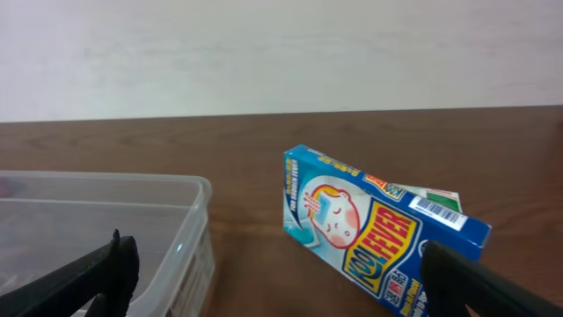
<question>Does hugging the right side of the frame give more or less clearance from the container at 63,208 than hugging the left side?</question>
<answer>more</answer>
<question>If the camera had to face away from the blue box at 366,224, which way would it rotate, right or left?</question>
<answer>left</answer>
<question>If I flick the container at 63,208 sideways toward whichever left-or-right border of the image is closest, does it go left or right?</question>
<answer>left</answer>
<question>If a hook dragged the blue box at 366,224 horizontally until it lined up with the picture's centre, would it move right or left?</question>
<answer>left</answer>
